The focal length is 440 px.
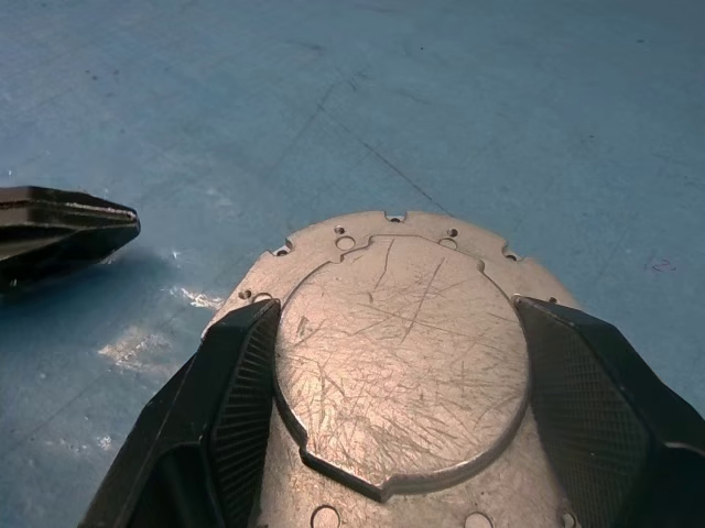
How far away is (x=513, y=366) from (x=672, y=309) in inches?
4.13

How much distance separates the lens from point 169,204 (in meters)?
0.18

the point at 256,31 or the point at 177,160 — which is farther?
the point at 256,31

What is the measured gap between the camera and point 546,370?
0.291 ft

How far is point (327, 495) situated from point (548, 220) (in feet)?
0.48

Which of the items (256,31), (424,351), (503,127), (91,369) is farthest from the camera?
(256,31)

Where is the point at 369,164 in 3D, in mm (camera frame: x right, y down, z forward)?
(9, -45, 195)

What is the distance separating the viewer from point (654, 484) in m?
0.06

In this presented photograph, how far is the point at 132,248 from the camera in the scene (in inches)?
6.42

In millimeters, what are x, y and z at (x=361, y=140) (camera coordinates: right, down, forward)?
(6, -58, 204)

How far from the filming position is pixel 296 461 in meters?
0.08

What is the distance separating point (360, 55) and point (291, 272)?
0.18m

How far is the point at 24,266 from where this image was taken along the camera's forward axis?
134mm

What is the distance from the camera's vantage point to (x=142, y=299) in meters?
0.15

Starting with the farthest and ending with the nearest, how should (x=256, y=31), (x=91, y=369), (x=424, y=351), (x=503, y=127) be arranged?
1. (x=256, y=31)
2. (x=503, y=127)
3. (x=91, y=369)
4. (x=424, y=351)

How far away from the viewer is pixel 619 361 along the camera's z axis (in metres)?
0.07

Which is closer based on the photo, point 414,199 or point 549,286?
point 549,286

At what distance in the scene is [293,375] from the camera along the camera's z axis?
9.2 cm

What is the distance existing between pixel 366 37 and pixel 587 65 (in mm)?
130

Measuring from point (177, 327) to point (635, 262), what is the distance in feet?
0.57

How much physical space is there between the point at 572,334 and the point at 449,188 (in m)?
0.12

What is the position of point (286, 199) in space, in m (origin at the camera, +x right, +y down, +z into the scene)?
(-0.026, -0.027, 0.181)
